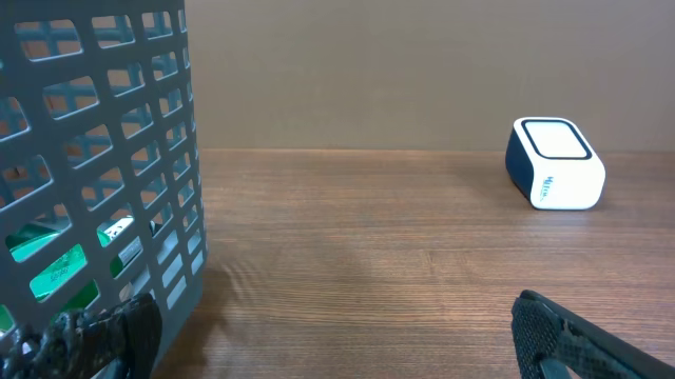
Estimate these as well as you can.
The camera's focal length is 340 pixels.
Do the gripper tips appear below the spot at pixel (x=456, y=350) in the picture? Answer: No.
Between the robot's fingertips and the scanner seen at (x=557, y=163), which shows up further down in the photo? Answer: The robot's fingertips.
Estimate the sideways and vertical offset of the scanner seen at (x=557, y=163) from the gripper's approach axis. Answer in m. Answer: 0.273 meters right, 0.085 meters down.
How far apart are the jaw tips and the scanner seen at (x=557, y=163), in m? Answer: Approximately 0.434 meters.
